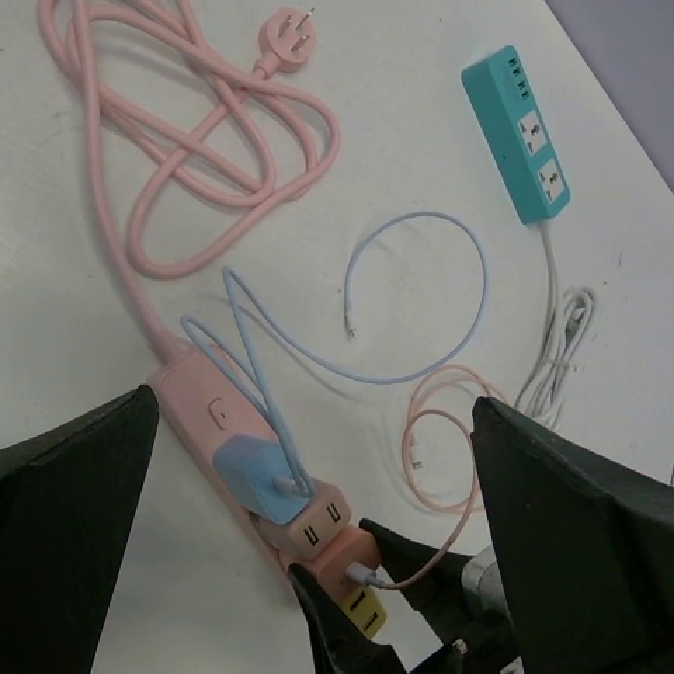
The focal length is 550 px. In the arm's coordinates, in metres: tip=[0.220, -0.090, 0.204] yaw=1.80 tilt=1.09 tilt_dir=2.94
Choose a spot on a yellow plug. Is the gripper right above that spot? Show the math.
Yellow plug: pixel (362, 607)
Spot straight below the gripper: (102, 385)
Offset right in the picture ≈ 0.126 m
Offset up in the picture ≈ -0.128 m
Picture right, in the arm's axes = (cos(yaw), sin(yaw)) = (cos(1.80), sin(1.80)) = (-0.227, 0.974)
Picture up, in the arm's axes = (-sin(yaw), cos(yaw)) = (-0.974, -0.227)
Move = offset right × picture right + offset up × picture up = 0.126 × (-0.227, 0.974) + (-0.128) × (-0.974, -0.227) = (0.096, 0.152) m
Target = tip + move = (0.220, -0.090) + (0.096, 0.152) = (0.316, 0.062) m
Length of the move = √(0.096² + 0.152²) = 0.180 m
Lined up (within 0.02 m)? 0.180 ≥ 0.02, so no
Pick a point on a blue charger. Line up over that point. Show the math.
Blue charger: pixel (497, 84)
Spot straight below the gripper: (102, 385)
Offset right in the picture ≈ 0.309 m
Offset up in the picture ≈ 0.260 m
Picture right, in the arm's axes = (cos(yaw), sin(yaw)) = (cos(1.80), sin(1.80)) = (-0.227, 0.974)
Picture up, in the arm's axes = (-sin(yaw), cos(yaw)) = (-0.974, -0.227)
Move = offset right × picture right + offset up × picture up = 0.309 × (-0.227, 0.974) + 0.260 × (-0.974, -0.227) = (-0.323, 0.242) m
Target = tip + move = (0.220, -0.090) + (-0.323, 0.242) = (-0.103, 0.152) m
Length of the move = √((-0.323)² + 0.242²) = 0.404 m
Lined up before the move (within 0.02 m)? 0.404 ≥ 0.02, so no
